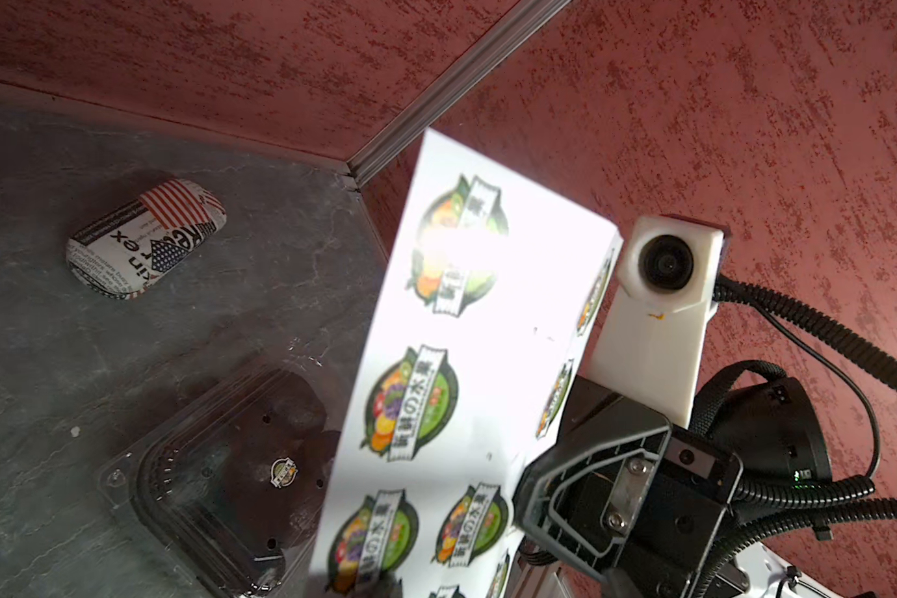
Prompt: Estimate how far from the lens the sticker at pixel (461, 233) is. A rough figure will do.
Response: about 0.09 m

